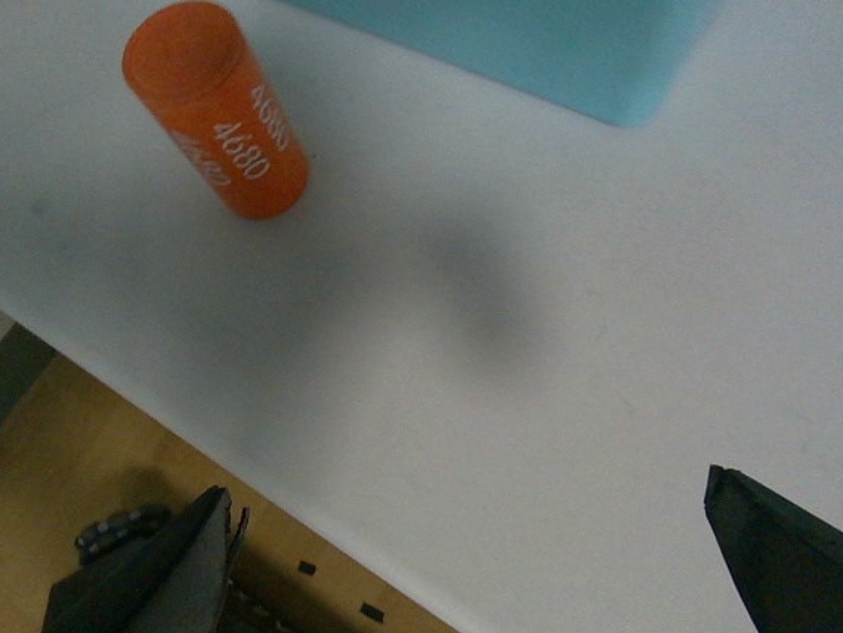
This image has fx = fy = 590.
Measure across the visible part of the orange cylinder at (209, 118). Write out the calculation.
True span ≈ 4.2 cm
Endpoints: (177, 145), (262, 77)
Span in pixels = sqrt((262 - 177)^2 + (145 - 77)^2) = 109 px
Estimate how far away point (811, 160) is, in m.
0.246
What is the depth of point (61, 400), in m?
1.145
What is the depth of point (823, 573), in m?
0.074
